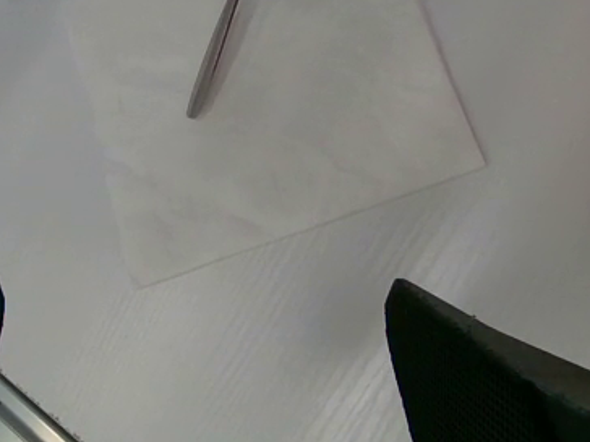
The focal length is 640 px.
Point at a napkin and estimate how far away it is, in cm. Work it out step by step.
Location: (333, 119)
Edges: (95, 125), (420, 8)
Apparent span = sqrt((420 - 95)^2 + (125 - 8)^2) = 345 px
Real span: about 19.7 cm
Depth = focal length * real span / apparent span = 640 * 19.7 / 345 = 36.5 cm
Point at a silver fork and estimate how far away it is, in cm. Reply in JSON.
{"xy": [206, 78], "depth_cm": 36.7}
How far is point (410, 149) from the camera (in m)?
0.32
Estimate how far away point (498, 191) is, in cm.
29.9
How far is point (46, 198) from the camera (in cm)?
40.4
